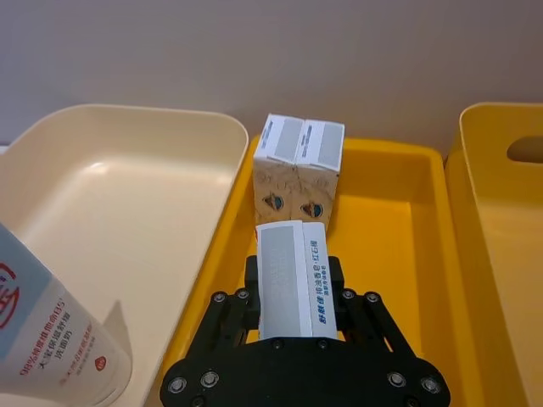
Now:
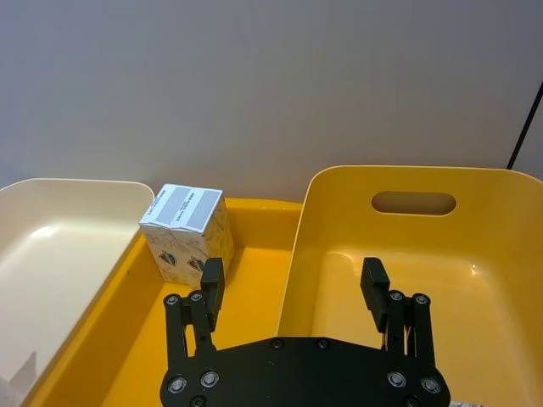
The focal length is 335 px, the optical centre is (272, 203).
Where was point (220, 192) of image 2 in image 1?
[342, 126]
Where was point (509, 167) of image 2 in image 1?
out of view
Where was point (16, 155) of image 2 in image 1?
[70, 74]
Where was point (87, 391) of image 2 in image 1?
hidden
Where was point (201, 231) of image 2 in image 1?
[337, 169]
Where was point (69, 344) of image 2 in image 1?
[194, 296]
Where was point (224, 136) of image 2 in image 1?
[352, 59]
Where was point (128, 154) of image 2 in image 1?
[217, 78]
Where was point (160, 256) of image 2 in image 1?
[264, 199]
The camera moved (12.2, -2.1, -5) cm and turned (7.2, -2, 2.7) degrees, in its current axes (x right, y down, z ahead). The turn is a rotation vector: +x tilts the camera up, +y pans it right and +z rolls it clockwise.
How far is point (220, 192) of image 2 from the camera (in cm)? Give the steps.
Match in image 1: (342, 126)
Lens distortion: small
Without the rotation = (342, 126) rotated by (-7.2, 2, -2.7) degrees = (350, 165)
Parallax in x = 350 - 220 = 130 px
Pixels from centre = 350 - 272 = 78 px
Depth = (focal length * move right - pixels from centre * move ahead) / parallax = (335 * 12.2 - 78 * (-5)) / 130 = (4087 - (-390)) / 130 = 4477 / 130 = 34.4 cm
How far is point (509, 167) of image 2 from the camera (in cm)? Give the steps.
Match in image 1: out of view, so can't triangulate
Depth by eye ~ 30.0 cm
